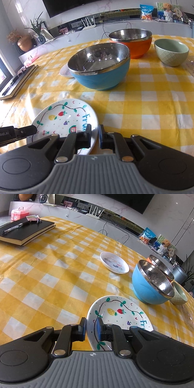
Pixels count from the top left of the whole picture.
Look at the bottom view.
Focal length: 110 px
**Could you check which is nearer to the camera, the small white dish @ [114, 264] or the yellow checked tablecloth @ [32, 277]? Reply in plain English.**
Pretty sure it's the yellow checked tablecloth.

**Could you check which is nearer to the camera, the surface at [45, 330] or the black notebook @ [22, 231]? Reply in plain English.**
Pretty sure it's the surface at [45, 330].

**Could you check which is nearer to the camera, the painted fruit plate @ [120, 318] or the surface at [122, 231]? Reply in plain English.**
Pretty sure it's the painted fruit plate @ [120, 318].

